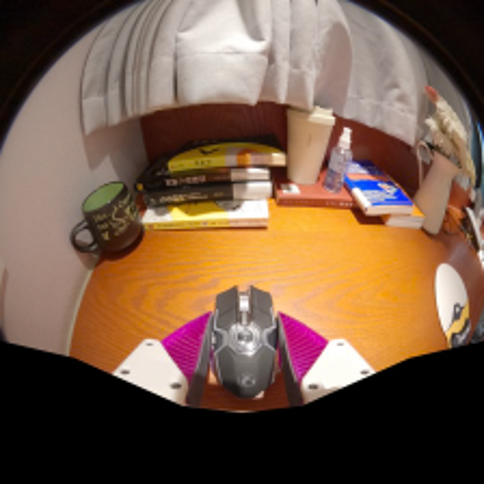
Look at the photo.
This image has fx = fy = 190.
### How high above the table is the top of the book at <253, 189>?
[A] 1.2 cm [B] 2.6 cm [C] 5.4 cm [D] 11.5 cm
C

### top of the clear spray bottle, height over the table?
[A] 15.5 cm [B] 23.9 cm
A

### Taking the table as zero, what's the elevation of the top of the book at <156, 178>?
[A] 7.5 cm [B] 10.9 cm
A

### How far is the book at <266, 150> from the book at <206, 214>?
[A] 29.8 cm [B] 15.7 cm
B

